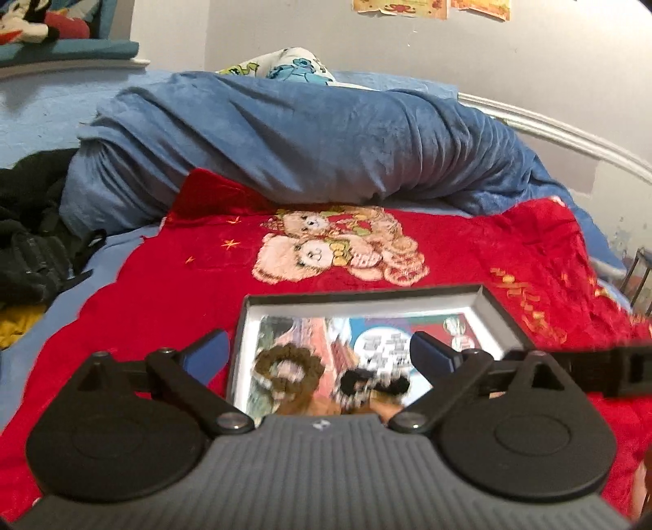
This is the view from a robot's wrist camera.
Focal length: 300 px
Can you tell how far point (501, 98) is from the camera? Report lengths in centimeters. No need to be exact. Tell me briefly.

The z-distance from the camera to point (501, 98) is 94 cm.

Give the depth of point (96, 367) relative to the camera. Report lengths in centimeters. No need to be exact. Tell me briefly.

The range from the camera to point (96, 367) is 8 cm.

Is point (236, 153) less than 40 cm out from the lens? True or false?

False.

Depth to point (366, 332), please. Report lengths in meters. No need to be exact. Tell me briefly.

Point (366, 332) is at a depth of 0.35 m.

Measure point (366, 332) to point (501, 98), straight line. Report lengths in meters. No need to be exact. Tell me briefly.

The distance of point (366, 332) from point (501, 98) is about 1.15 m.

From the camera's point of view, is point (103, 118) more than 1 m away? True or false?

False.

